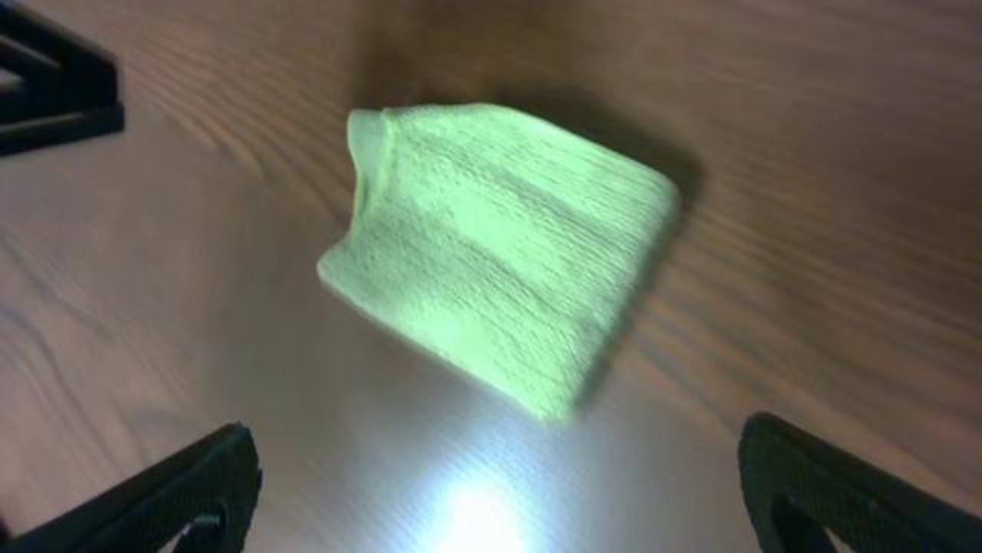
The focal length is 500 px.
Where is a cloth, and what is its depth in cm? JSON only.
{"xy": [488, 258], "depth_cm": 23.8}
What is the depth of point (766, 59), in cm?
23.5
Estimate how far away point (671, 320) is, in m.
0.237
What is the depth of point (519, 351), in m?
0.231
